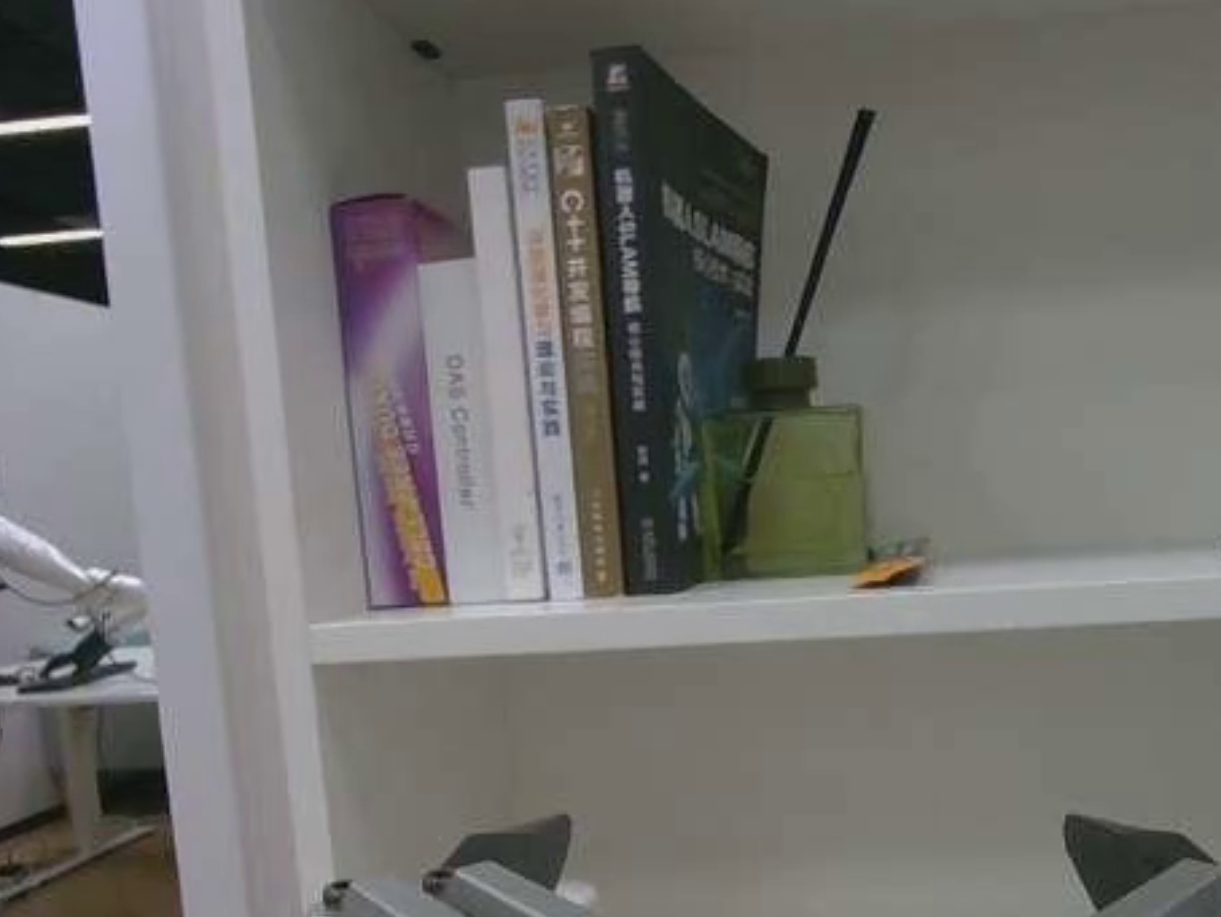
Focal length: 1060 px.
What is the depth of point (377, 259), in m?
0.519
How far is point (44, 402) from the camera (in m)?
3.825
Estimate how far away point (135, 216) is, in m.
0.716
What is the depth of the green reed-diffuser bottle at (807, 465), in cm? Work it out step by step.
True size: about 8.2 cm
Edge pixels: (709, 469), (862, 463)
Apparent size = sqrt((862 - 709)^2 + (469 - 463)^2) = 153 px
Distance = focal length * true size / apparent size = 1060 * 8.2 / 153 = 56.8 cm
